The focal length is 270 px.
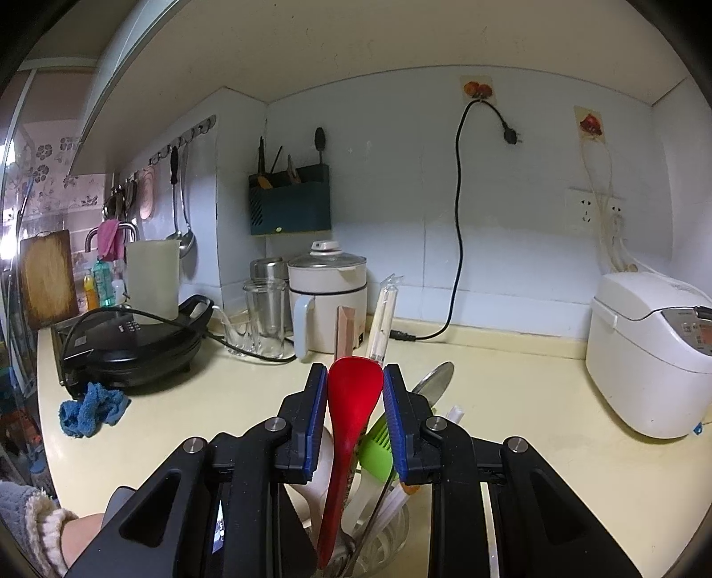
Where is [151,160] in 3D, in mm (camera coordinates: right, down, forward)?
(-731, -520, 701)

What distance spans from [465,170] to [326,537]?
23.98 inches

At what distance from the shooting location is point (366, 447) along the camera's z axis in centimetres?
13.4

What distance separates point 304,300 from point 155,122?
0.81m

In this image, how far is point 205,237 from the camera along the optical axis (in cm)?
62.2

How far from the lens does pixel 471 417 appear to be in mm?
338

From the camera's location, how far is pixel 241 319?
0.63 m

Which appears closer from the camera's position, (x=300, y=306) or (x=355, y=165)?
(x=300, y=306)

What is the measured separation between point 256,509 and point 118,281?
146.7 cm

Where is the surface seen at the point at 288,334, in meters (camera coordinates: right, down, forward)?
(-0.138, 0.068, 0.582)

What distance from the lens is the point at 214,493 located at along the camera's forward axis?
5.5 centimetres

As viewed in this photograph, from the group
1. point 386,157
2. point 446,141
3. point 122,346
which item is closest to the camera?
point 122,346

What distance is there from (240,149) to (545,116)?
751mm

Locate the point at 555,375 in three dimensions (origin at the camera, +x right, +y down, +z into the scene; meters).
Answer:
(0.390, 0.140, 0.408)

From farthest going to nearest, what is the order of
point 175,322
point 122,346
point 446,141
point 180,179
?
point 180,179
point 446,141
point 175,322
point 122,346

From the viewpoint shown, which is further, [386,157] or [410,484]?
[386,157]

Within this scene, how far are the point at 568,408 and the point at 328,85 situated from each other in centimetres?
88.9

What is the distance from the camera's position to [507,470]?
2.16 inches

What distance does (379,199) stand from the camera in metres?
0.59

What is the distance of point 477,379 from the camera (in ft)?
1.43

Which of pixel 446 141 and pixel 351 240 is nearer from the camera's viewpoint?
pixel 446 141

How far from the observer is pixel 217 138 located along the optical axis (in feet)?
1.78

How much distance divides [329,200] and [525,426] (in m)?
0.62
